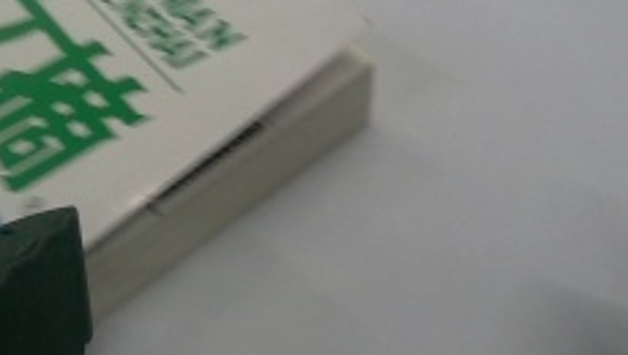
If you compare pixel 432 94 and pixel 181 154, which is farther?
pixel 432 94

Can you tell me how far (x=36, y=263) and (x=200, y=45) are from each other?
0.216ft

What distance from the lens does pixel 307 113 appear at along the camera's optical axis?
0.388 feet

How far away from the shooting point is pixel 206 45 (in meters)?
0.125

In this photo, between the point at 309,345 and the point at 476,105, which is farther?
the point at 476,105

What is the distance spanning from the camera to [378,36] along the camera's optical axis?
14.1cm

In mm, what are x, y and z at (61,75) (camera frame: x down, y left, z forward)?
(-21, 53, 124)

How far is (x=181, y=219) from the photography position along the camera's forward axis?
0.372 feet

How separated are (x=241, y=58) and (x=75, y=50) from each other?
3.7 centimetres

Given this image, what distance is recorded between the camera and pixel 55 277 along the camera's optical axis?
7.6cm

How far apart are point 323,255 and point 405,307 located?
0.019 metres

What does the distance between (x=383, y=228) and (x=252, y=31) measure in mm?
49

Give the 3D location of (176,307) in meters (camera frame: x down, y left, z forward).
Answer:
(0.025, 0.026, 0.113)

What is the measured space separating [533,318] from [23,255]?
0.085 meters

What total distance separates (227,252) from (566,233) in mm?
66

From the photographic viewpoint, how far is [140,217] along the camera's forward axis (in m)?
0.107

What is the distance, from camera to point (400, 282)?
0.368 ft

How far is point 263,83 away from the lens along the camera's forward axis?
11.8 cm

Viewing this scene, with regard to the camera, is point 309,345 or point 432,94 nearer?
point 309,345

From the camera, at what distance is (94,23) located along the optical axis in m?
0.131

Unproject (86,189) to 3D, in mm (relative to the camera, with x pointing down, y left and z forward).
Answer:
(2, 41, 107)
